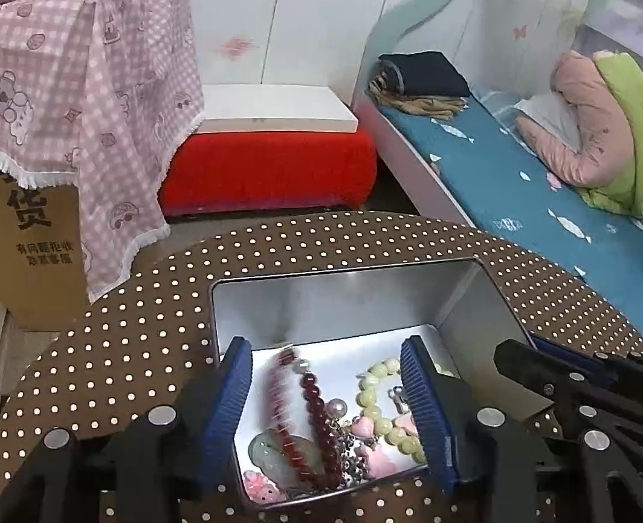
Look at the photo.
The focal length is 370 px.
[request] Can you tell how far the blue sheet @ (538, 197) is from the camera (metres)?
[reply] 1.028m
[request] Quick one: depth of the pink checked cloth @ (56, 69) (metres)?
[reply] 0.399m
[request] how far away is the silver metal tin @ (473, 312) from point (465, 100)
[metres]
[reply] 1.337m
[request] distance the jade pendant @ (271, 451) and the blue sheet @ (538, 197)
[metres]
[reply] 1.155m
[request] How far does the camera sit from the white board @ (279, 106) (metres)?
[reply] 1.157m
